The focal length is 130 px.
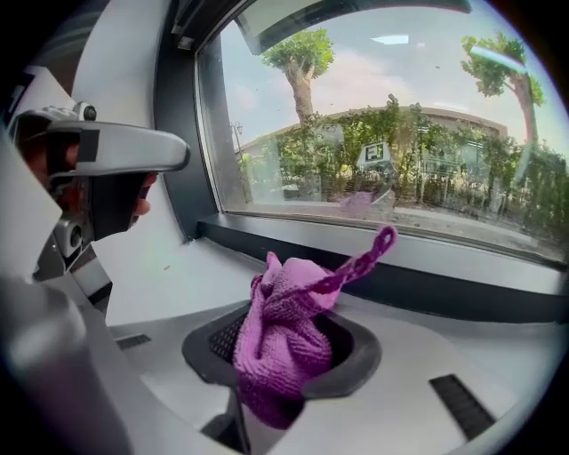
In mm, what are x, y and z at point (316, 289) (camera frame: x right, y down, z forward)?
(19, 36, 78)

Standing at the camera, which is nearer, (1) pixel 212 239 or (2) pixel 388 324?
(2) pixel 388 324

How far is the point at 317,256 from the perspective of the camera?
0.478ft

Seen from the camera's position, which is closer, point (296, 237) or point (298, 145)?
point (296, 237)

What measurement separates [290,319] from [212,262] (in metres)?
0.22

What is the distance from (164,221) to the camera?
30.1 centimetres

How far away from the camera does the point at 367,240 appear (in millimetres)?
141

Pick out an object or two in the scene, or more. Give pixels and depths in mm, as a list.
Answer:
- cloth (284, 338): 68 mm

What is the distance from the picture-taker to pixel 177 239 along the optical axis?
1.099 ft

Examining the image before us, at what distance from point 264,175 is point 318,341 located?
0.28 m

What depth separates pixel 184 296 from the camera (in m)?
0.17

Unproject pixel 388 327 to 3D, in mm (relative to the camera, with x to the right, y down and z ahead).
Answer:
(98, 92, 92)

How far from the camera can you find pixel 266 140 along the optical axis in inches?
9.15

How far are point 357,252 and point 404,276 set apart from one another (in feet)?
0.17

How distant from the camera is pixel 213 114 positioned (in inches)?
10.93

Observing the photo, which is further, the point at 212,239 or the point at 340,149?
the point at 212,239

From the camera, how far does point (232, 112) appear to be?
0.805 feet

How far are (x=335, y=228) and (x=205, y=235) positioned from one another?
338 millimetres
